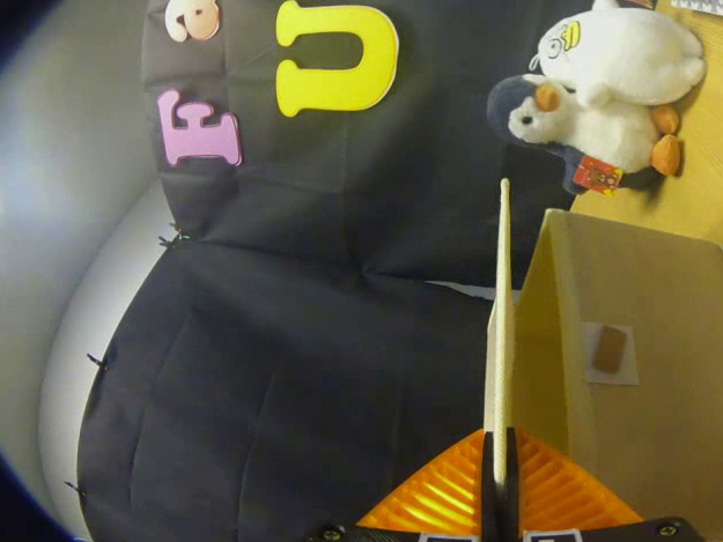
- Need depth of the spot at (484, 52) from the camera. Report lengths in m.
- 0.592 meters, roughly.
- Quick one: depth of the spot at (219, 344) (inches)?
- Estimated at 40.3 inches.
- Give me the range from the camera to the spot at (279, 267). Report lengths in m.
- 1.179 meters or so.
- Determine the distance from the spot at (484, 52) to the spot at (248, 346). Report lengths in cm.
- I get 97.4 centimeters.
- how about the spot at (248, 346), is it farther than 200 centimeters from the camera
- No.
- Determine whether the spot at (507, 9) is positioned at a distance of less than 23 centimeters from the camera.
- No.
